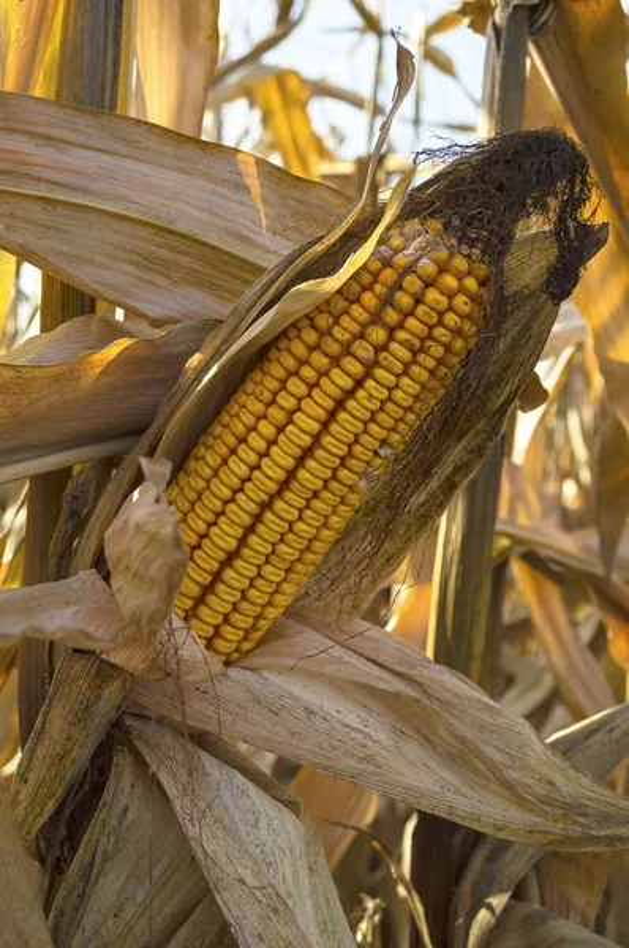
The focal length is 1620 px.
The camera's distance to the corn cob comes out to 557 mm.
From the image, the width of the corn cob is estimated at 55 mm.
